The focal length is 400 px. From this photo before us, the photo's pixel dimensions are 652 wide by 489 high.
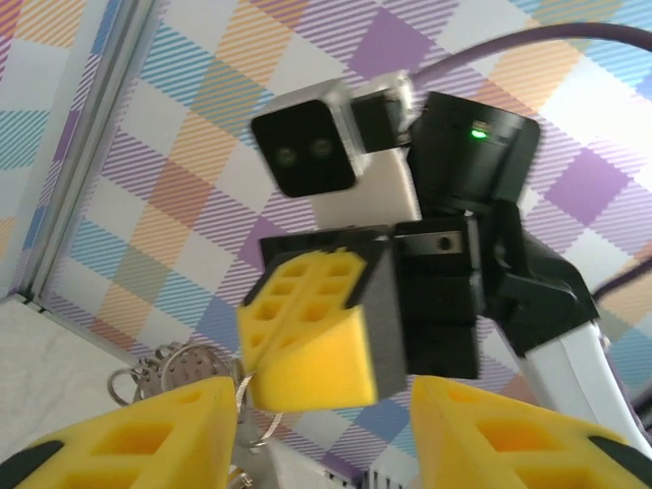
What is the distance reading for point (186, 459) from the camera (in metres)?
0.062

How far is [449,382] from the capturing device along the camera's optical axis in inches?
3.34

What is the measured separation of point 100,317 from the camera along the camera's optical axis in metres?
0.763

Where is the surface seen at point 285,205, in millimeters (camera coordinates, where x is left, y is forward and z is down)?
(56, 652, -66)

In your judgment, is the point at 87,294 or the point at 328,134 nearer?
the point at 328,134

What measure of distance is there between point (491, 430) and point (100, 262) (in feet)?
2.565

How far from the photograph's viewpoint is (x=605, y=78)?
0.536 m

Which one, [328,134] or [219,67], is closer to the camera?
[328,134]

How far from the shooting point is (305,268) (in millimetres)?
163

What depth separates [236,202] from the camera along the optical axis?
0.659 meters

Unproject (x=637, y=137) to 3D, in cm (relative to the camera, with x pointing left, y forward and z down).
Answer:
(-44.6, 55.7, -15.3)

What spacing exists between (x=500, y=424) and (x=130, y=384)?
719 mm

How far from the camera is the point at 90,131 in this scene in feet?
2.029

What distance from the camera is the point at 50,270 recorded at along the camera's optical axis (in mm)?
722

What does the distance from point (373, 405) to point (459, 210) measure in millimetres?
614

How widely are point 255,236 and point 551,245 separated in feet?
1.559

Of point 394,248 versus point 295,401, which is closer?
point 295,401

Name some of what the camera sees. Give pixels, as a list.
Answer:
- keyring (166,368)
